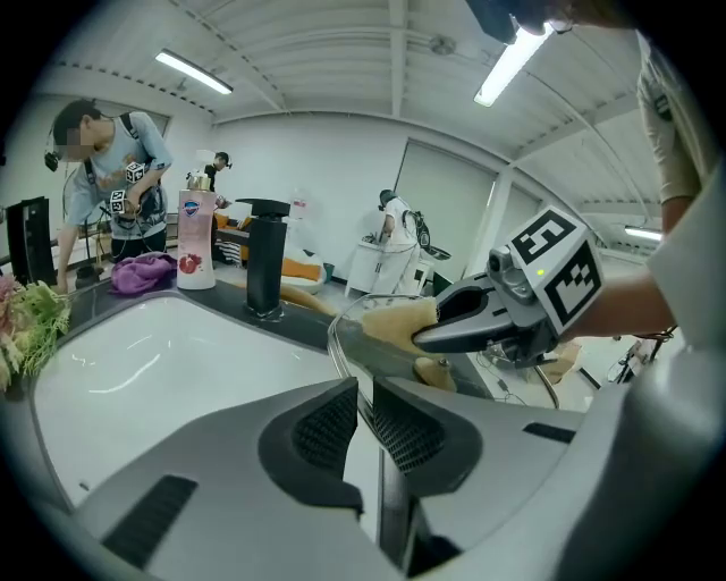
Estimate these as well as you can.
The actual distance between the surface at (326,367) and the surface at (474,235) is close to 323 cm.
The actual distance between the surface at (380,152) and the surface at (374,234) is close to 133 cm.
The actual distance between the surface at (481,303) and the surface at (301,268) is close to 232 cm.
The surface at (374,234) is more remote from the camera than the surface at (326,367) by 243 cm.
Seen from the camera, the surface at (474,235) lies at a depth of 256 cm.
